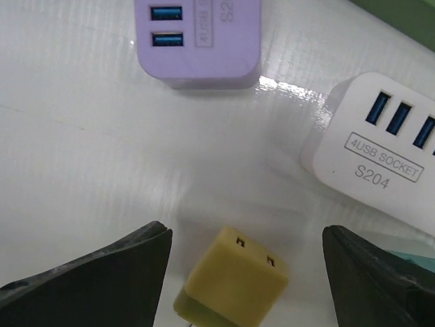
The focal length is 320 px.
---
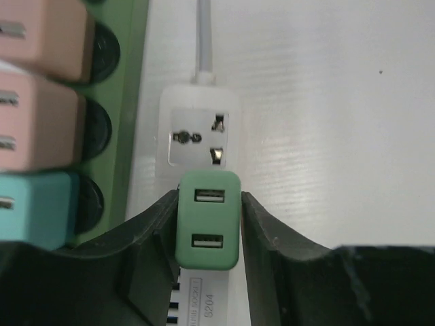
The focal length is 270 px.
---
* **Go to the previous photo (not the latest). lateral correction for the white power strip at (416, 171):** right
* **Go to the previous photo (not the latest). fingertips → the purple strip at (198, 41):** 8.3 cm
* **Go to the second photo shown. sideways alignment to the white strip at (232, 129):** right: 1.1 cm
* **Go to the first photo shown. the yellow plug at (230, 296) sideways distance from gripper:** left: 0.7 cm
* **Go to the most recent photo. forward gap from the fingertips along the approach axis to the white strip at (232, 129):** 3.4 cm
